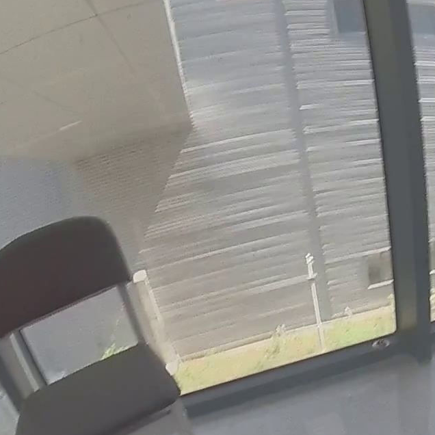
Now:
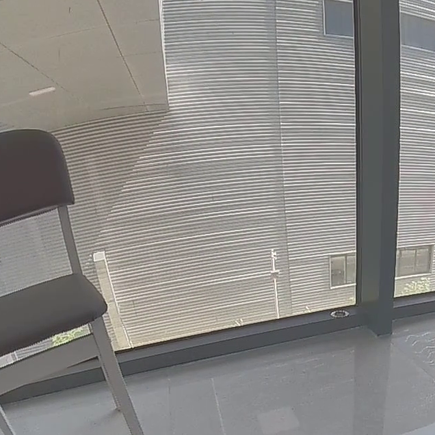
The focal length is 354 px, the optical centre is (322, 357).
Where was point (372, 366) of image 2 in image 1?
[414, 395]
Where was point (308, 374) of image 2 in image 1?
[356, 407]
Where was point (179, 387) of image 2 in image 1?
[239, 425]
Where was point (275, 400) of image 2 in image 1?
out of view
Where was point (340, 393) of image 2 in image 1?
[387, 425]
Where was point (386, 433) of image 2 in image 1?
out of view
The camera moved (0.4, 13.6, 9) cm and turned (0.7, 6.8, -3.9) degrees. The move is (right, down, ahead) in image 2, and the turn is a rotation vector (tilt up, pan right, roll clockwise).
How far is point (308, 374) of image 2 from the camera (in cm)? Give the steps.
Match in image 1: (356, 407)
Lens distortion: small
Corrected for the turn = (356, 407) rotated by (-0.7, -6.8, 3.9) degrees = (310, 412)
Shift in y = 412 - 374 = 38 px
Pixels from centre = 412 - 357 = 55 px
Depth = (focal length * move down - pixels from centre * move ahead) / shift = (354 * 13.6 - 55 * 9) / 38 = (4814.4 - 495) / 38 = 4319.4 / 38 = 113.7 cm
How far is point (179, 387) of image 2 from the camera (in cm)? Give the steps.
Match in image 1: (239, 425)
Lens distortion: too large to triangulate
Estimated depth ~ 108.4 cm
